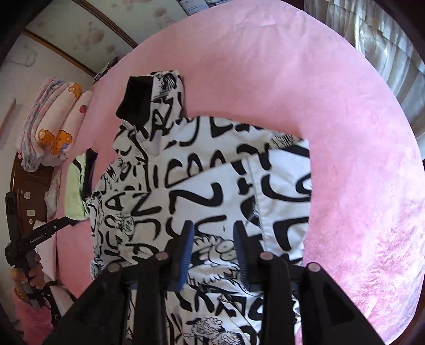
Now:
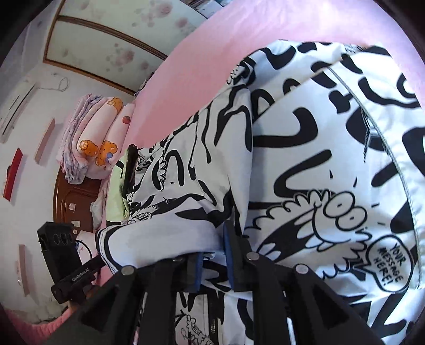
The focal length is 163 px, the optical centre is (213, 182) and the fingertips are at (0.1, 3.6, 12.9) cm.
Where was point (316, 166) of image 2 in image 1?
[216, 222]
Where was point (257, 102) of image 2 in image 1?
[190, 165]
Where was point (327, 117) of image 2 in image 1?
[231, 195]
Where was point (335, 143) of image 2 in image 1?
[230, 213]
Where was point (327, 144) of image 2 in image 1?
[225, 211]
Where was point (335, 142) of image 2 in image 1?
[230, 212]
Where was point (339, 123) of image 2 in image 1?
[237, 201]
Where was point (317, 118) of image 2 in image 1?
[224, 194]
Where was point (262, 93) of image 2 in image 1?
[195, 158]
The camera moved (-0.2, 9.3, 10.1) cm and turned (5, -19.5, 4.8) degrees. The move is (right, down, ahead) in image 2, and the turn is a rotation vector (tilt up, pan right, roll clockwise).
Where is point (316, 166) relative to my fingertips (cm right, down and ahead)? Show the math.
Same point in image 1: (216, 222)
Lens distortion: large, but it has little effect on this depth
Corrected for the turn = (216, 222) rotated by (-5, 19.5, -4.8) degrees = (279, 238)
Shift in y = 238 - 166 = 72 px
Pixels from centre = 238 - 182 = 56 px
Depth = (focal length * move down - pixels from centre * move ahead) / shift = (163 * 9.3 - 56 * 10.1) / 72 = (1515.9 - 565.6) / 72 = 950.3 / 72 = 13.2 cm
Right of the camera ≈ 9.9 cm
Down from the camera ≈ -1.5 cm
From the fingertips = (right, down, depth) - fingertips = (9.9, -1.5, 13.2) - (0.1, 3.6, 12.9) = (9.8, -5.1, 0.3) cm
Would closing now pinch that exact spot? no
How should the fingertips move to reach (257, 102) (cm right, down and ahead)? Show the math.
Same point in image 1: (190, 165)
Lens distortion: too large to triangulate
Depth by eye ≈ 19.5 cm
Right of the camera ≈ 6.0 cm
Down from the camera ≈ -10.8 cm
From the fingertips = (right, down, depth) - fingertips = (6.0, -10.8, 19.5) - (0.1, 3.6, 12.9) = (5.9, -14.4, 6.6) cm
Would closing now pinch that exact spot? no
